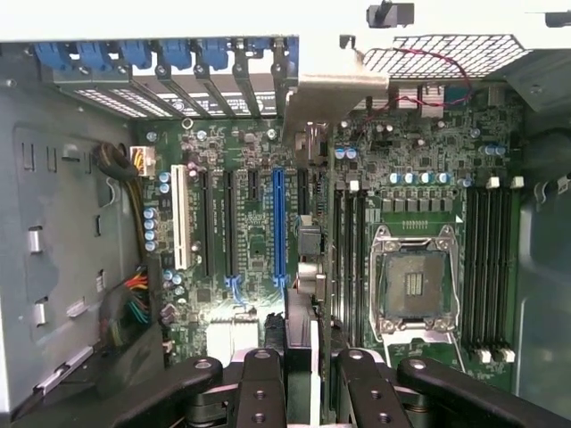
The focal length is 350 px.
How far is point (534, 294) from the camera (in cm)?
28.5
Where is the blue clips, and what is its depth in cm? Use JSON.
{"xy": [178, 53], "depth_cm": 17.0}
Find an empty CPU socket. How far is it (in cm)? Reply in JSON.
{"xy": [416, 285], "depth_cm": 30.2}
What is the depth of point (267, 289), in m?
0.303
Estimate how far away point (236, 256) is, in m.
0.296
